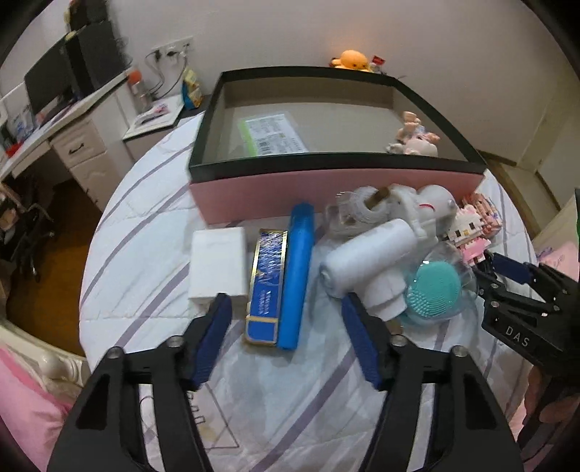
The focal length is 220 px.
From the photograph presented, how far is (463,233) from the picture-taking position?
14.7 centimetres

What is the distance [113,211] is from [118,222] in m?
0.025

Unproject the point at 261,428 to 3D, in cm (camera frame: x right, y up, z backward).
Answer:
(-1.3, -11.2, -9.7)

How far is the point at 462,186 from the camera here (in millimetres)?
167

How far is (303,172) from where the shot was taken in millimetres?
143

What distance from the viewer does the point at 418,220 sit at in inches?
5.19

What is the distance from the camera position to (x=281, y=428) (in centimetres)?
9.7

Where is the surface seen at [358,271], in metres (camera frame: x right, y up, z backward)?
(0.038, -0.017, -0.111)

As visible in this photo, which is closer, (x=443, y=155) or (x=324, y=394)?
(x=324, y=394)

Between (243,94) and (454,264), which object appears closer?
(454,264)

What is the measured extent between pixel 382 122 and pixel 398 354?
30.7 cm

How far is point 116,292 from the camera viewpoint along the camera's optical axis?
0.139 meters

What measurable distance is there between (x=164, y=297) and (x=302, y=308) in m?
0.097

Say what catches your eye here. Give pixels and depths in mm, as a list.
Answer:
- blue tube [297,272]: 135 mm
- white charger [217,265]: 137 mm
- blue case [265,287]: 136 mm
- striped bedspread [144,261]: 155 mm

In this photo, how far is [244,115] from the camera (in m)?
0.265

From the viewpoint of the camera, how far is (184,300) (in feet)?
0.460

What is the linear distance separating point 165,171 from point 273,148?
128mm
